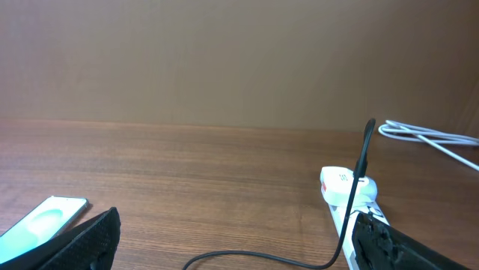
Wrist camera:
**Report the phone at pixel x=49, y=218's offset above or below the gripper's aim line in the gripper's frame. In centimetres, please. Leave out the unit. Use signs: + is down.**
17.3

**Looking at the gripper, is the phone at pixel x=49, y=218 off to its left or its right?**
left

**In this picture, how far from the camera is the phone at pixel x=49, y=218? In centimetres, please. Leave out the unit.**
33.2

